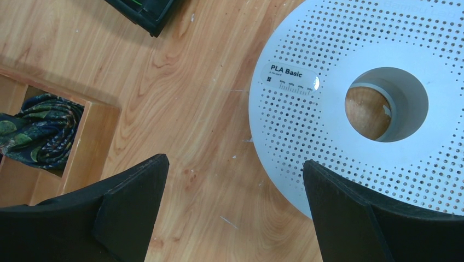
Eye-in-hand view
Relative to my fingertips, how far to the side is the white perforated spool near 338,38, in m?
0.076 m to the right, roughly.
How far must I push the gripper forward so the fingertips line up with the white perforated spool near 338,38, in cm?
Around 8.8 cm forward.
